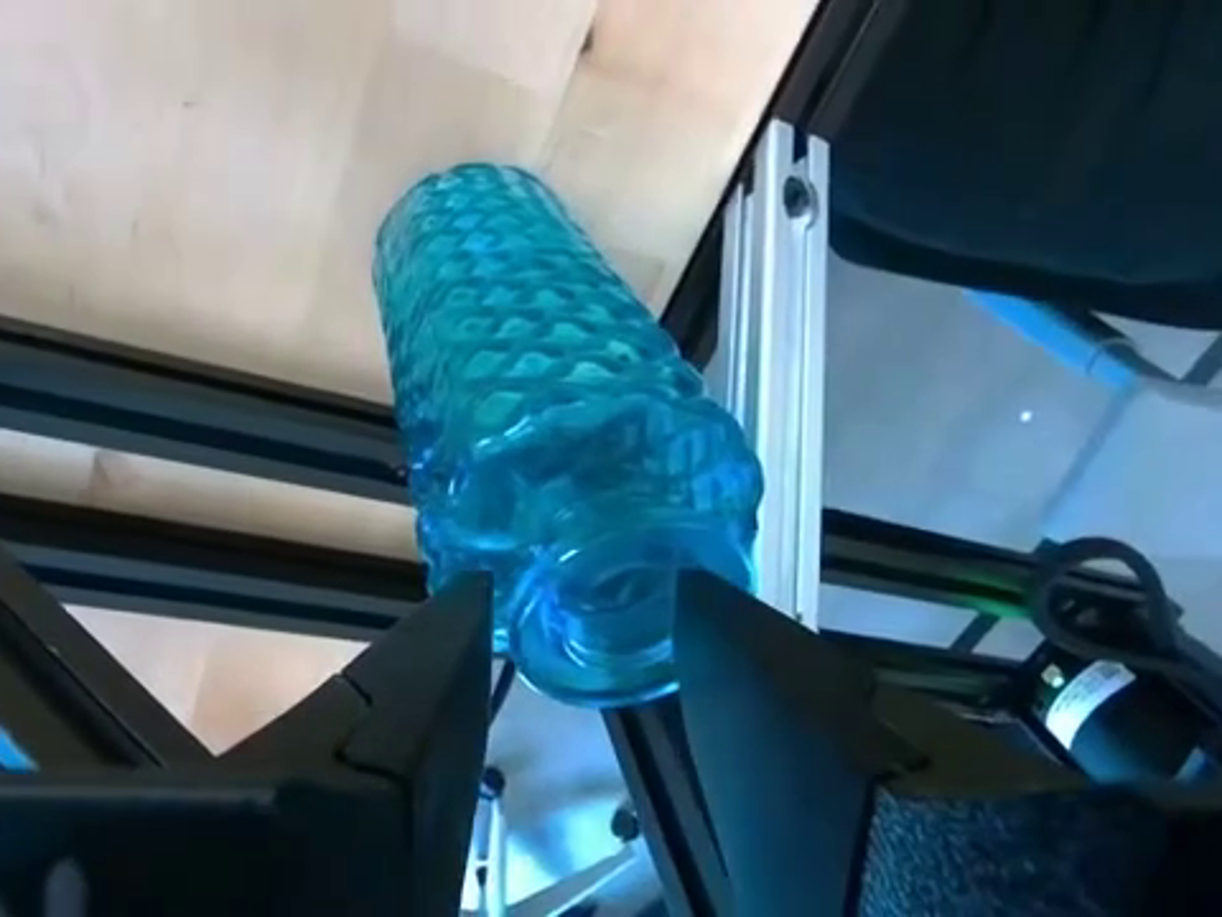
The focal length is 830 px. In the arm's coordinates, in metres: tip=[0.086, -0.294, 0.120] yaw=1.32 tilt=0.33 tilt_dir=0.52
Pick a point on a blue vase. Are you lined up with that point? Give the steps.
Blue vase: pixel (553, 520)
Where the gripper would land: (582, 579)
Error right in the image ≈ -0.003 m
Error up in the image ≈ 0.007 m
Image right, in the arm's axes = (cos(yaw), sin(yaw)) = (cos(1.32), sin(1.32)) = (0.248, 0.969)
Image up, in the arm's axes = (-sin(yaw), cos(yaw)) = (-0.969, 0.248)
Move = error right × image right + error up × image up = -0.003 × (0.248, 0.969) + 0.007 × (-0.969, 0.248) = (-0.008, -0.001) m
New position = tip + move = (0.086, -0.294) + (-0.008, -0.001) = (0.078, -0.295) m
Distance to move = √((-0.008)² + (-0.001)²) = 0.008 m
Lined up (within 0.02 m)? 0.008 < 0.02, so yes
